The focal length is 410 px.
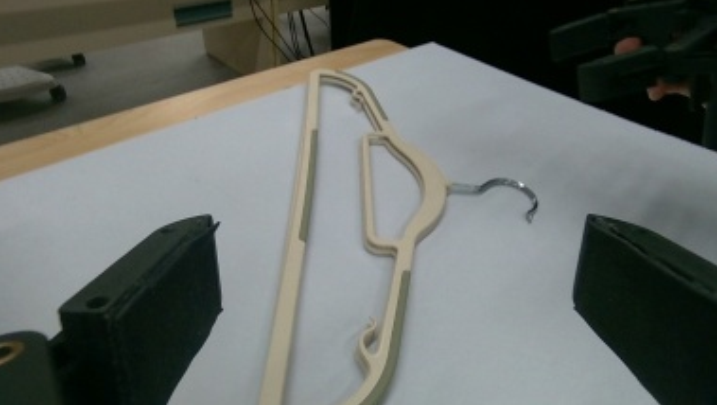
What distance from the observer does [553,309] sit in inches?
10.74

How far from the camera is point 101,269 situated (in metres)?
0.270

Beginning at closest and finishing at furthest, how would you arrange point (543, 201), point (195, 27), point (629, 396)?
point (629, 396), point (543, 201), point (195, 27)

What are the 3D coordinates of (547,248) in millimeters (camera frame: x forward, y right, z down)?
(316, 146, 36)

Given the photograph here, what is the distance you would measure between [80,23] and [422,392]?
142.1 cm

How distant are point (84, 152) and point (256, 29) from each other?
1.403 meters

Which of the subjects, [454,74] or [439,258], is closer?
[439,258]

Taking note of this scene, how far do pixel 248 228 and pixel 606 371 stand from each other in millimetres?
253

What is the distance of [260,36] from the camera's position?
164.9 cm

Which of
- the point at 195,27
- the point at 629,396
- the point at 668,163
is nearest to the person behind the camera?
the point at 629,396

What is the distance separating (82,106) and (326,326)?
174.2 cm

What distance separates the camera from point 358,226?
1.053 ft

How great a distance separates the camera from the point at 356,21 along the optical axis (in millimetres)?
1398

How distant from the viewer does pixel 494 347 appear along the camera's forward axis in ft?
0.815

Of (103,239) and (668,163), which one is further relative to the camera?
(668,163)

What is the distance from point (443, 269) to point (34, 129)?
5.535ft

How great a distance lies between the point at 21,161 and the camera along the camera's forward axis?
0.380 m

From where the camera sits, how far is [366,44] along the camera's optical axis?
669 mm

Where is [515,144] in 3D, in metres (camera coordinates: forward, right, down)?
(0.431, 0.164, -0.060)

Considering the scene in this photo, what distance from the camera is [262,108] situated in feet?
1.472

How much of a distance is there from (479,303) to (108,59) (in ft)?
7.129

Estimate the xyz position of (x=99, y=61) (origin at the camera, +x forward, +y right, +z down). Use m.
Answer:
(1.878, -1.195, -0.651)

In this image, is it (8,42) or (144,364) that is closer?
(144,364)
